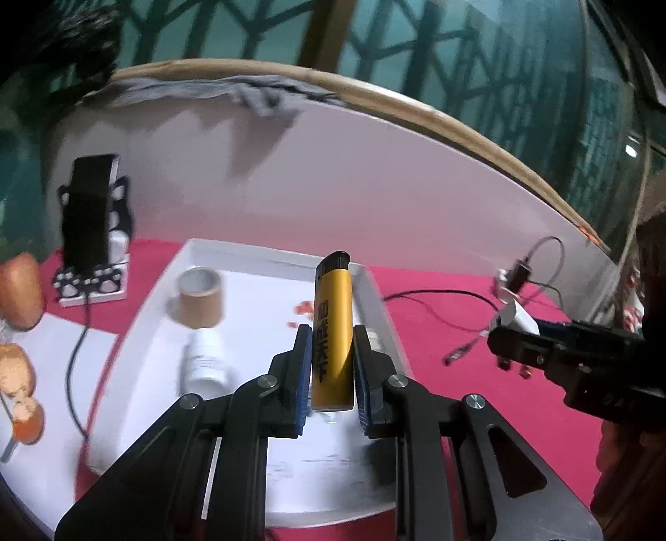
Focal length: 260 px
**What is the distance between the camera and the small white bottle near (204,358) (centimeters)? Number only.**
17.9

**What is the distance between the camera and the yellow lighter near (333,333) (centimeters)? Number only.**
11.2

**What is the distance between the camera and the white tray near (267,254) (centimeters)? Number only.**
34.3

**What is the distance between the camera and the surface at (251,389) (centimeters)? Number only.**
7.5

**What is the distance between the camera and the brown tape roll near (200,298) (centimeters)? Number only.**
22.4

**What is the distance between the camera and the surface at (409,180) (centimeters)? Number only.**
39.4

